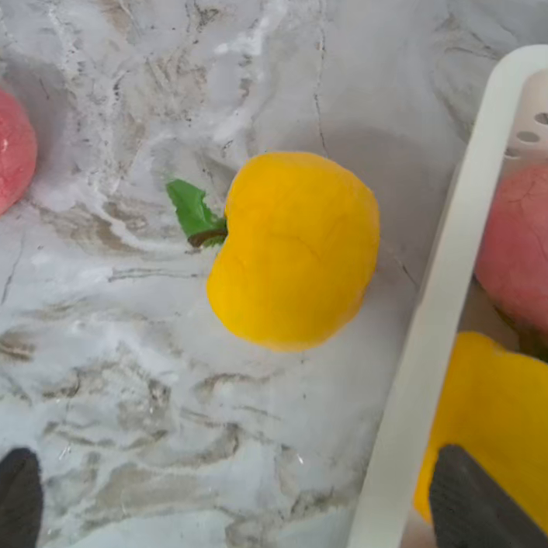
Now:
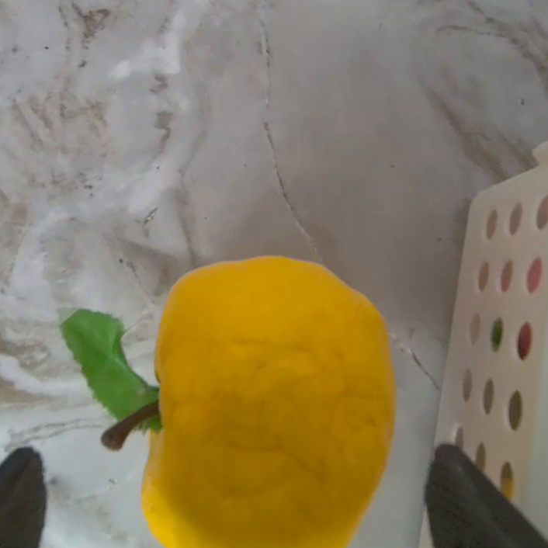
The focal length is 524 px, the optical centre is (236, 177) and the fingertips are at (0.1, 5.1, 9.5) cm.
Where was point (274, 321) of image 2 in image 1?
[305, 179]
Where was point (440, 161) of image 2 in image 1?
[438, 136]
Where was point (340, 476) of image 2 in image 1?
[334, 267]
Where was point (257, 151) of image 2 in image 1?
[307, 112]
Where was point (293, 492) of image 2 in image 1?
[305, 267]
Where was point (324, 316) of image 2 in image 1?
[337, 179]
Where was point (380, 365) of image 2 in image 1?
[368, 216]
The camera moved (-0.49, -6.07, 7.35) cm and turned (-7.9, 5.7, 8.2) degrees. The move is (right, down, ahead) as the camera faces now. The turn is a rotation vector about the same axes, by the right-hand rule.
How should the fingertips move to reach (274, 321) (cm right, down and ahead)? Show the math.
Same point in image 1: (305, 179)
Lens distortion: small
Corrected for the turn = (305, 179) rotated by (7.9, -5.7, -8.2) degrees = (247, 101)
Disparity in y = 101 - 321 = -220 px
Pixels from centre = 101 - 177 = -76 px
Depth = (focal length · move down - pixels from centre · move ahead) / disparity = (524 · (-6.07) - (-76) · 7.35) / (-220) = (-3180.68 - (-558.6)) / (-220) = -2622.08 / (-220) = 11.9 cm
Right of the camera ≈ 0.9 cm
Down from the camera ≈ 3.1 cm
From the fingertips = (right, down, depth) - fingertips = (0.9, 3.1, 11.9) - (0.1, 5.1, 9.5) = (0.8, -2.0, 2.4) cm
If I closed now, would that point be between the fingertips? no
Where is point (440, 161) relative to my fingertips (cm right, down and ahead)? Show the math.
Same point in image 1: (438, 136)
Lens distortion: small
Corrected for the turn = (438, 136) rotated by (7.9, -5.7, -8.2) degrees = (371, 40)
Disparity in y = 40 - 161 = -121 px
Pixels from centre = 40 - 177 = -137 px
Depth = (focal length · move down - pixels from centre · move ahead) / disparity = (524 · (-6.07) - (-137) · 7.35) / (-121) = (-3180.68 - (-1006.95)) / (-121) = -2173.73 / (-121) = 18.0 cm
Right of the camera = (x - centre x) · depth / focal length = (440 - 236) · 18.0 / 524 = 7.0 cm
Down from the camera = (y - centre y) · depth / focal length = (161 - 177) · 18.0 / 524 = -0.5 cm
From the fingertips = (right, down, depth) - fingertips = (7.0, -0.5, 18.0) - (0.1, 5.1, 9.5) = (6.9, -5.6, 8.5) cm
If I closed now, would that point be between the fingertips? no
